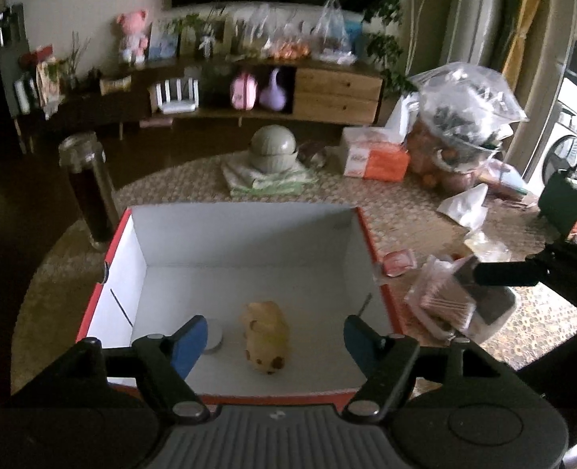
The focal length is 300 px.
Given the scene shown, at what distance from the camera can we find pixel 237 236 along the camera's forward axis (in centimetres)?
36.0

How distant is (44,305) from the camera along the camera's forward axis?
314mm

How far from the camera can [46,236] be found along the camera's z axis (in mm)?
1073

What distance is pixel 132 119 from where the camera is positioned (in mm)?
1574

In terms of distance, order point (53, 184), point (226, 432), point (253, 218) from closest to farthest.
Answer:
point (226, 432), point (253, 218), point (53, 184)

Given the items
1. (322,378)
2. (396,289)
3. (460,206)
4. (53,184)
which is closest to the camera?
(322,378)

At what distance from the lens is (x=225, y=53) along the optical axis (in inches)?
60.64

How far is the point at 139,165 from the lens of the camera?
4.794 feet

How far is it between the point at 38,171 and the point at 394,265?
2.118m

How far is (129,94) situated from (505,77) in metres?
2.184

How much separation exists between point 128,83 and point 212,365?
181.0 centimetres

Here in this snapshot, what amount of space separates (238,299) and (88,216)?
0.247 m

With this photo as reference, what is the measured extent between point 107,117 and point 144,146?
0.345 meters

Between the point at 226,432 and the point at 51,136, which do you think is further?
the point at 51,136

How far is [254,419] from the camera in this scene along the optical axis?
54 millimetres

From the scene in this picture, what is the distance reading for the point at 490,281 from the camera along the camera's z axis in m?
0.177

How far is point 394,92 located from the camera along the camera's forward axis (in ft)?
5.009

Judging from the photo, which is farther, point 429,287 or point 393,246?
point 393,246

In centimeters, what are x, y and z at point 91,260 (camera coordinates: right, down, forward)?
(-29.9, 3.6, 38.4)

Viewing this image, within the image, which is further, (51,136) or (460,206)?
(51,136)

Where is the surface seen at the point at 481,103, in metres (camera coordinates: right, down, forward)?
(0.370, -0.254, 0.447)

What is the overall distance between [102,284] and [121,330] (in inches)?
2.66

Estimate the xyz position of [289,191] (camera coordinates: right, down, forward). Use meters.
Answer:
(0.002, -0.078, 0.536)
